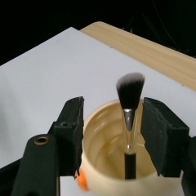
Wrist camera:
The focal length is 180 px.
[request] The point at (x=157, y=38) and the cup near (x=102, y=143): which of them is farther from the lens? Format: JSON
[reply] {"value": "point at (x=157, y=38)"}
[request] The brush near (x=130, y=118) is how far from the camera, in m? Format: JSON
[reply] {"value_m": 0.173}
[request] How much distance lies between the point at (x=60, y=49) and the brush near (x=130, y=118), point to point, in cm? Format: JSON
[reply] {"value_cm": 37.5}
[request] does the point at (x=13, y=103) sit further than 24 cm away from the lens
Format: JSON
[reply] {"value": true}
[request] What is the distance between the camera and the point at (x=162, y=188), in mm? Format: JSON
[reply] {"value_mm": 134}
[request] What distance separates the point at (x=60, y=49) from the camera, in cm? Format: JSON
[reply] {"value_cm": 48.8}
